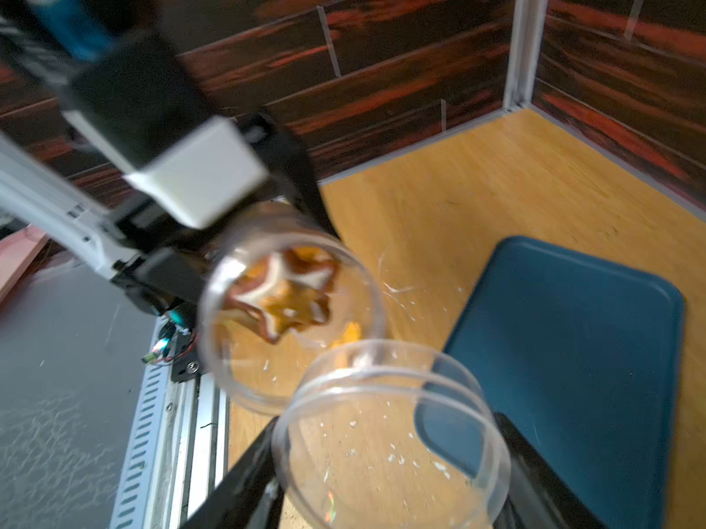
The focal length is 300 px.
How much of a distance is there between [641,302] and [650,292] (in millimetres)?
19

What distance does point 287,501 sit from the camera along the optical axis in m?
0.327

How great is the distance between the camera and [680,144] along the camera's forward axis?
0.394 meters

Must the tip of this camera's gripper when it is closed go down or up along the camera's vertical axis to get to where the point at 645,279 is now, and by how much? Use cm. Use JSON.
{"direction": "up", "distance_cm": 3.2}

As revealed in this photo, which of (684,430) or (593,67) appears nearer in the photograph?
(684,430)

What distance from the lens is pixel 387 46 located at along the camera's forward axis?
583 mm

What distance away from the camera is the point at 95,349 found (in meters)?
0.541

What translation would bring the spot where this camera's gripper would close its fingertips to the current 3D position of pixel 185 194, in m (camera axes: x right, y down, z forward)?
(-0.059, -0.069, -0.002)

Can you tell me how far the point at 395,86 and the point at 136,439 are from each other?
71.8 cm

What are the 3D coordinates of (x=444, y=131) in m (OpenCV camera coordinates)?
(0.232, -0.314, 0.725)

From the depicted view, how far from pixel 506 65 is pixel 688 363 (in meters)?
0.650

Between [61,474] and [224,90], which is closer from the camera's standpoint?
[61,474]

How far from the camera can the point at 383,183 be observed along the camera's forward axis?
61.0cm

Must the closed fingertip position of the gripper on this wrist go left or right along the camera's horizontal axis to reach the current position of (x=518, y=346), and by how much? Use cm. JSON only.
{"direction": "right", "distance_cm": 19.0}

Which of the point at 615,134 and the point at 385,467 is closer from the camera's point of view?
the point at 385,467

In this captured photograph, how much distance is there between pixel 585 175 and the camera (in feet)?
1.554

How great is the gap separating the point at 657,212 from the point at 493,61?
45.5 centimetres

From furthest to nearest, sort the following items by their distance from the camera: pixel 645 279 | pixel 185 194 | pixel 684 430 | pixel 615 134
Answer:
pixel 615 134 → pixel 645 279 → pixel 684 430 → pixel 185 194

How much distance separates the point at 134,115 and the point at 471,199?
20.18 inches

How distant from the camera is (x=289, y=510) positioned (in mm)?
320

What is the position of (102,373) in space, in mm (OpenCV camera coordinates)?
(-387, 159, 504)

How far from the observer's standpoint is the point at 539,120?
23.55 inches

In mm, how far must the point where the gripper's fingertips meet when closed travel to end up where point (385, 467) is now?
240

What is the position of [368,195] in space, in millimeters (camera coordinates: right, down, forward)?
(34, -130, 600)

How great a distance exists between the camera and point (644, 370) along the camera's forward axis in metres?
0.289

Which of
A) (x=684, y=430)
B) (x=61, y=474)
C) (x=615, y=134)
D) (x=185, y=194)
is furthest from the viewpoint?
(x=615, y=134)

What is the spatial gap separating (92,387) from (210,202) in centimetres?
56.2
